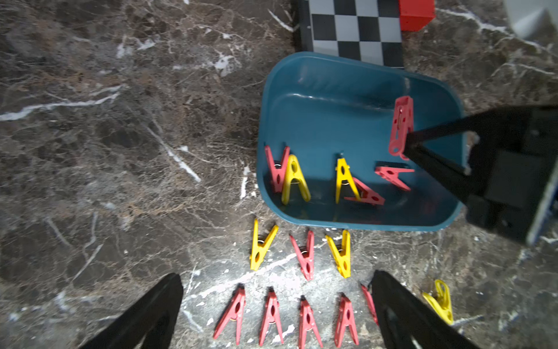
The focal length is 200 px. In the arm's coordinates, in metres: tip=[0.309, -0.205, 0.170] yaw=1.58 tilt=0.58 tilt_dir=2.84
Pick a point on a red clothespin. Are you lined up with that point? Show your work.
Red clothespin: at (235, 309)
Spot straight below the gripper: (250, 223)
Gap right in the image: about -0.017 m
Gap up in the image: about -0.093 m
Image right, in the arm's axes = (cos(yaw), sin(yaw)) = (cos(1.58), sin(1.58)) = (-0.009, 1.000)
Image up, in the arm's axes = (-sin(yaw), cos(yaw)) = (-1.000, -0.009)
Move = gap right * image right + gap up * image up = -0.017 * (-0.009, 1.000) + (-0.093) * (-1.000, -0.009) = (0.093, -0.016) m
New position = tip + move = (0.309, -0.205) + (0.093, -0.016) = (0.402, -0.221) m
Length of the move = sqrt(0.093^2 + (-0.016)^2) = 0.094 m
Lined up (within 0.02 m)? 0.094 >= 0.02, so no
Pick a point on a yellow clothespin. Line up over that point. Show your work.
Yellow clothespin: at (442, 304)
Spot straight below the gripper: (250, 223)
Gap right in the image: about 0.274 m
Gap up in the image: about -0.115 m
Image right, in the arm's axes = (cos(yaw), sin(yaw)) = (cos(1.58), sin(1.58)) = (-0.009, 1.000)
Image up, in the arm's axes = (-sin(yaw), cos(yaw)) = (-1.000, -0.009)
Move = gap right * image right + gap up * image up = 0.274 * (-0.009, 1.000) + (-0.115) * (-1.000, -0.009) = (0.113, 0.275) m
New position = tip + move = (0.309, -0.205) + (0.113, 0.275) = (0.422, 0.070) m
Length of the move = sqrt(0.113^2 + 0.275^2) = 0.297 m
Lined up before the move (within 0.02 m)? 0.297 >= 0.02, so no
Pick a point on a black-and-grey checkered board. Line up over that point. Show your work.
Black-and-grey checkered board: at (355, 28)
Spot straight below the gripper: (250, 223)
Gap right in the image: about 0.131 m
Gap up in the image: about 0.235 m
Image right, in the arm's axes = (cos(yaw), sin(yaw)) = (cos(1.58), sin(1.58)) = (-0.009, 1.000)
Image up, in the arm's axes = (-sin(yaw), cos(yaw)) = (-1.000, -0.009)
Move = gap right * image right + gap up * image up = 0.131 * (-0.009, 1.000) + 0.235 * (-1.000, -0.009) = (-0.236, 0.129) m
New position = tip + move = (0.309, -0.205) + (-0.236, 0.129) = (0.073, -0.076) m
Length of the move = sqrt((-0.236)^2 + 0.129^2) = 0.269 m
Lined up before the move (within 0.02 m)? 0.269 >= 0.02, so no
